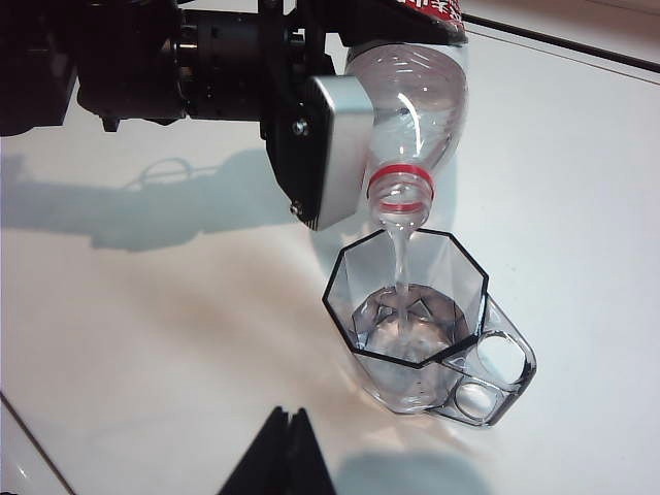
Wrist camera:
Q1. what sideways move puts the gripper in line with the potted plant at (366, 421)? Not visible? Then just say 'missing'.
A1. missing

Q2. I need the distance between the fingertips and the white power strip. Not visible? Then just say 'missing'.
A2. missing

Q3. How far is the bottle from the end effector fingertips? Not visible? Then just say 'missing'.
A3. I estimate 16.1 cm.

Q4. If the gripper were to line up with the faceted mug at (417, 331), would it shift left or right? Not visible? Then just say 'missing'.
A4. Right, as far as I can tell.

